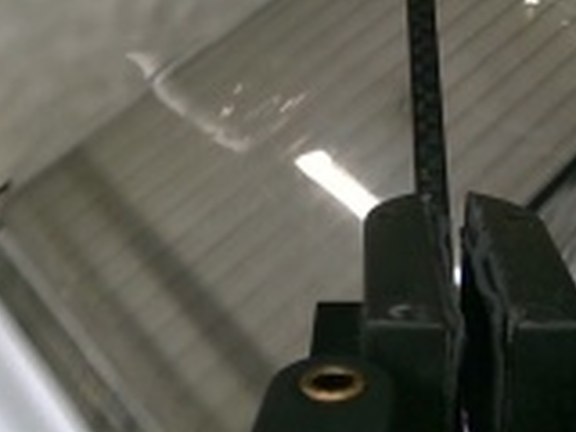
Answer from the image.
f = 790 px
<question>distance camera the surface at (181, 239)
(Unit: centimeters) Just the number.</question>
<answer>25.5</answer>
<question>distance camera the surface at (477, 66)
(Unit: centimeters) Just the number.</question>
<answer>26.6</answer>
<question>distance camera the surface at (455, 59)
(Unit: centimeters) Just the number.</question>
<answer>27.0</answer>
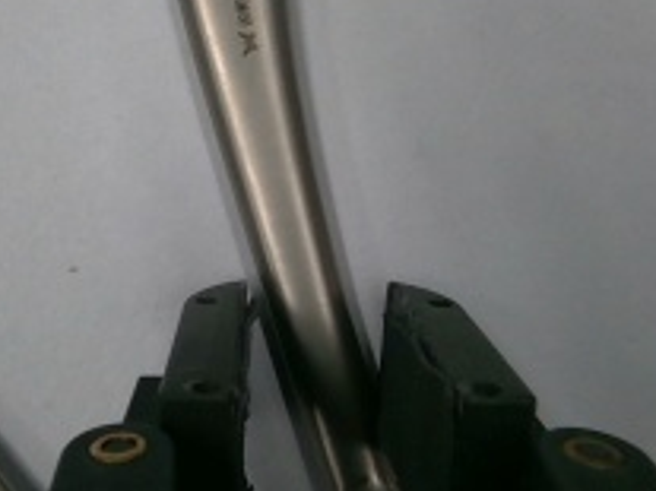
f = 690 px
<question>distance camera the metal utensil at (289, 226)
(Unit: centimeters) Just the number.</question>
<answer>9.2</answer>
<question>distance camera the surface at (166, 26)
(Unit: centimeters) Just the number.</question>
<answer>9.1</answer>
<question>distance camera the surface at (239, 30)
(Unit: centimeters) Just the number.</question>
<answer>9.1</answer>
